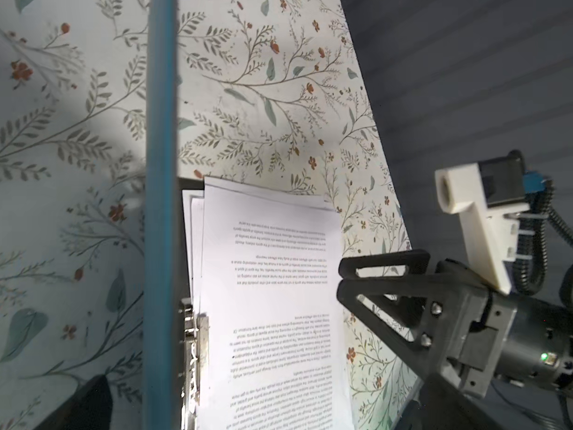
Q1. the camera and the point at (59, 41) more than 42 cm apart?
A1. No.

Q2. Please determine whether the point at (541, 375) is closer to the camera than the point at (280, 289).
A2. Yes.

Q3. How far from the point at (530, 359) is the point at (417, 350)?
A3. Roughly 7.3 cm.

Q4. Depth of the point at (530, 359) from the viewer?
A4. Roughly 21.9 cm.

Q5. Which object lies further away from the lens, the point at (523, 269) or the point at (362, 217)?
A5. The point at (362, 217).

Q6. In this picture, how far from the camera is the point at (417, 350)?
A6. Roughly 21.7 cm.

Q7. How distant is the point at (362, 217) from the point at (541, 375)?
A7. Roughly 30.3 cm.

